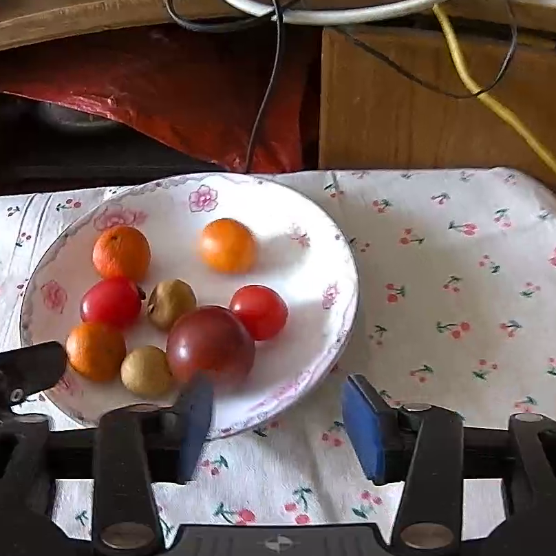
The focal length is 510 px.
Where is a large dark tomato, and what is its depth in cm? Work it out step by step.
Location: (211, 344)
Endpoints: (166, 341), (254, 347)
Size in the image = sqrt((254 - 166)^2 + (347 - 341)^2) = 88 px
Real size: about 4.1 cm
Distance from the camera = focal length * real size / size in the image = 510 * 4.1 / 88 = 23.8 cm
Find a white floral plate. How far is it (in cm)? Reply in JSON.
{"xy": [327, 246], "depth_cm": 28.2}
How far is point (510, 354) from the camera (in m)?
0.254
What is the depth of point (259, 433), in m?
0.237
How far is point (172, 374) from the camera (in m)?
0.236
